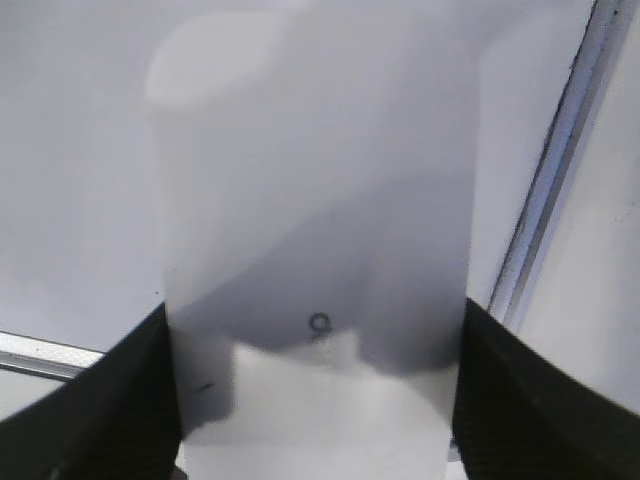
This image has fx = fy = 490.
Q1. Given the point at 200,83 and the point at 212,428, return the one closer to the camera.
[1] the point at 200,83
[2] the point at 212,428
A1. 1

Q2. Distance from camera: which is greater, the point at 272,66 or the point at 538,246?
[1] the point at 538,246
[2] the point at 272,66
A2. 1

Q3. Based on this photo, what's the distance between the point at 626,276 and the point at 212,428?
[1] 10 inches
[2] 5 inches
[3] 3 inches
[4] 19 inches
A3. 1

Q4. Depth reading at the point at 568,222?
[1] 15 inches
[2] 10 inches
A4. 2

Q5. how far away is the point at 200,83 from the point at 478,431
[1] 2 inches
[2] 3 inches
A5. 2

